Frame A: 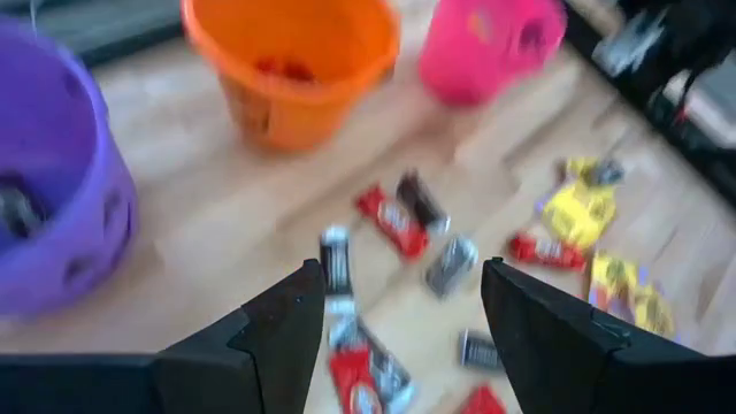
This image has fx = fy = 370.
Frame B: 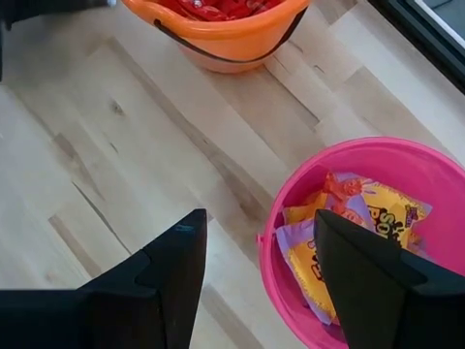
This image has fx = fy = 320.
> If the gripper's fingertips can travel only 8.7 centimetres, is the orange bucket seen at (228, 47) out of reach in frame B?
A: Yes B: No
A
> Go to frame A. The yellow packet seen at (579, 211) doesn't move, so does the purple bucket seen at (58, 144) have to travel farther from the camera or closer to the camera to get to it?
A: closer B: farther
B
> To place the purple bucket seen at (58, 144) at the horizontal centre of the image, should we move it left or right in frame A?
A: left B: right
B
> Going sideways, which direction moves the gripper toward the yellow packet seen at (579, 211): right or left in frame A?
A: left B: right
B
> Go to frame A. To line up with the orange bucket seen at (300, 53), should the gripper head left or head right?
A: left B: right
A
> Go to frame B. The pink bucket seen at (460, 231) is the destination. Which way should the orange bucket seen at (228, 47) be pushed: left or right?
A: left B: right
B
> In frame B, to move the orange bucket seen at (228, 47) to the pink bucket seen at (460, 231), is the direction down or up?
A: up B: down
B
